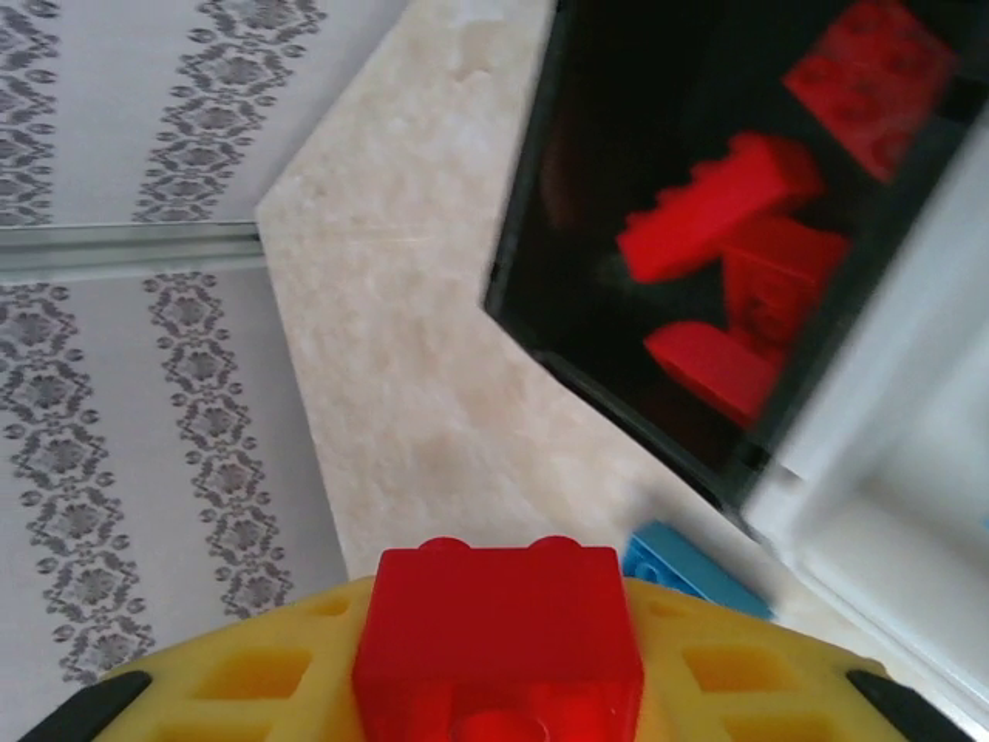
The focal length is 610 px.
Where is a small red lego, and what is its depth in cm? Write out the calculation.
Position in the image: (702, 356)
Edges: (692, 391), (729, 336)
Size in the image = √((729 − 692)² + (391 − 336)²) = 66 px
Physical size ≈ 2.5 cm
Distance = focal length × physical size ÷ size in the image = 610 × 2.5 ÷ 66 = 23.1 cm
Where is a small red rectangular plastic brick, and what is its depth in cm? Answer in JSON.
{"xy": [767, 173], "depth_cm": 18.7}
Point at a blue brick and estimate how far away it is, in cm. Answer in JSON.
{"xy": [660, 557], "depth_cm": 26.3}
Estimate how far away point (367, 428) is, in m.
0.510
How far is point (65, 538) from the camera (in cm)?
53.3
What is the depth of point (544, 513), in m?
0.355
